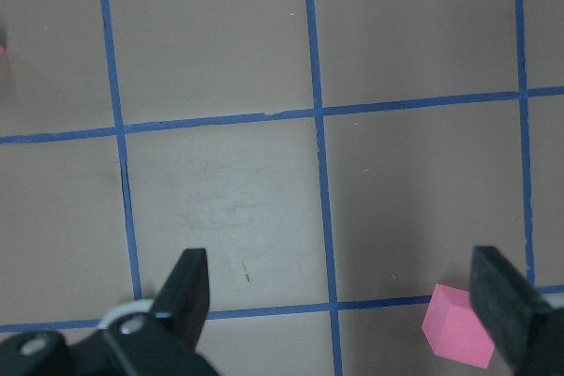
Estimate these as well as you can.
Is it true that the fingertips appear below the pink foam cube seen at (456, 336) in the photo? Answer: no
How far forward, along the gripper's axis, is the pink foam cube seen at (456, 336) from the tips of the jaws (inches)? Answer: 11
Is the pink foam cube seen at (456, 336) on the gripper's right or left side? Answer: right
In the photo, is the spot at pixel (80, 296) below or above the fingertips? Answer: below
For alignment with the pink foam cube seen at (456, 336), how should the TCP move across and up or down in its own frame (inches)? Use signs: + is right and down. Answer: [6, 9]
